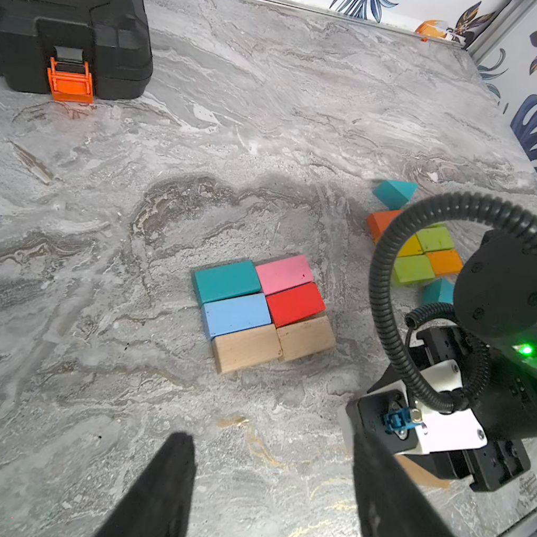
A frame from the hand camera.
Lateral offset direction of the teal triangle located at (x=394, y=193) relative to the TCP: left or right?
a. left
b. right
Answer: b
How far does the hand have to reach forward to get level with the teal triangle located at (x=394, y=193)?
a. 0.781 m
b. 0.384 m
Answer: b
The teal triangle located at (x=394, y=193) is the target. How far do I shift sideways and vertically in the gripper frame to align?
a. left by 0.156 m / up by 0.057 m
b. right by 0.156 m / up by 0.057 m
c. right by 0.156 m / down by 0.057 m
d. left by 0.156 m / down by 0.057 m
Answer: c
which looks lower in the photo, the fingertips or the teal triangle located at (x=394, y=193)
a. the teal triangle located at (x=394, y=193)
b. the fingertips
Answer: b
